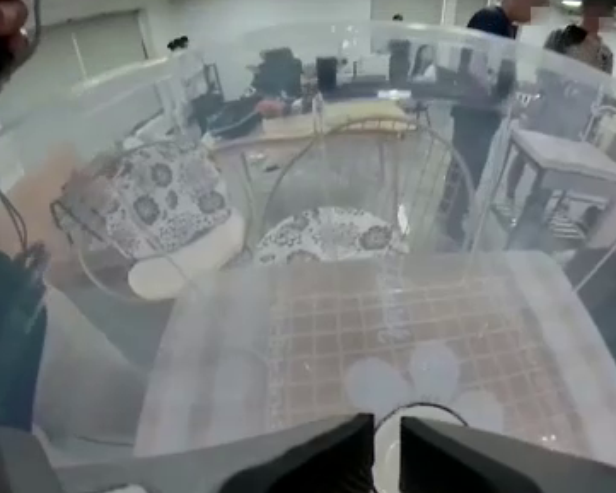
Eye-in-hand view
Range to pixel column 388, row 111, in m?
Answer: Approx. 0.216 metres.
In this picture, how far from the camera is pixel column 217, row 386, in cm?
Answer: Approx. 29.0 centimetres.
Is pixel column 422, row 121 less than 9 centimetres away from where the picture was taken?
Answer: Nope.
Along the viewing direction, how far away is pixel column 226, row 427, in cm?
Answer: Approx. 25.1 centimetres.
